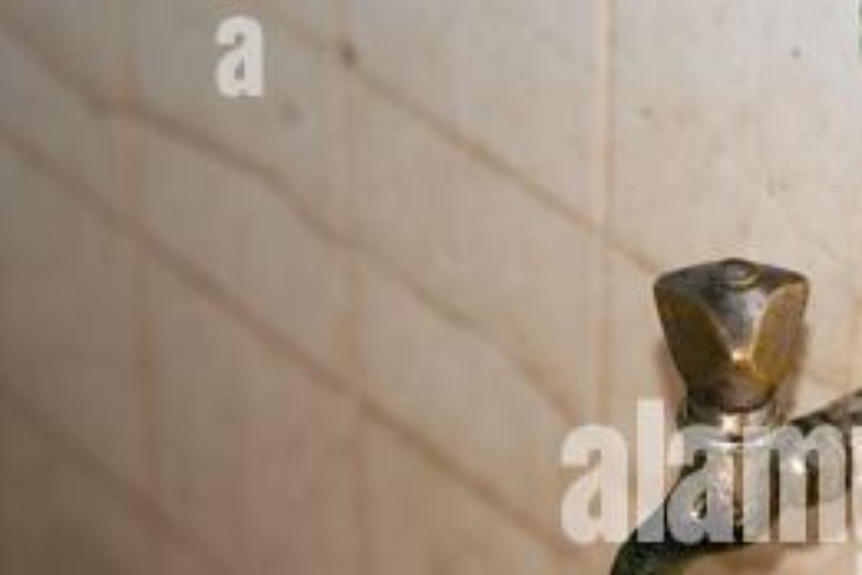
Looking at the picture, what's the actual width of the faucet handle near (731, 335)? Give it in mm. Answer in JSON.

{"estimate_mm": 47}

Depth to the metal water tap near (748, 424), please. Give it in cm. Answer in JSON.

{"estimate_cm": 114.6}

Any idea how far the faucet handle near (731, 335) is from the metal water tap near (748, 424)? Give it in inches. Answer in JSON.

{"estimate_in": 1.5}

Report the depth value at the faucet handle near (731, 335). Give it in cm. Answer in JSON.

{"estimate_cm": 111.8}

